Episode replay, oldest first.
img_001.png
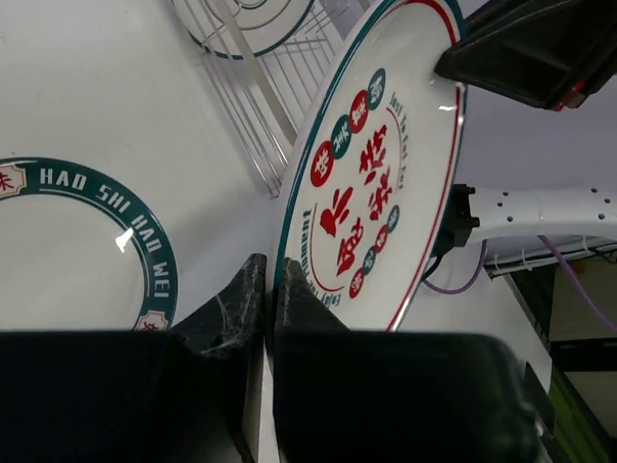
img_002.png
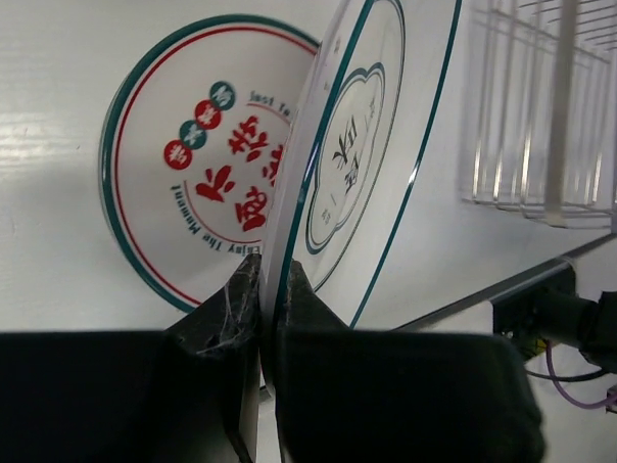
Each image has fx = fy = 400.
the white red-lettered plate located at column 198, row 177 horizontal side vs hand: Left.
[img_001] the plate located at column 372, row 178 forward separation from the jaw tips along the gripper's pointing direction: 6.6 cm.
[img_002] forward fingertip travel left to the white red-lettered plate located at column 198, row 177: 11.6 cm.
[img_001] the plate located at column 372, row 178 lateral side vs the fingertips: Right.
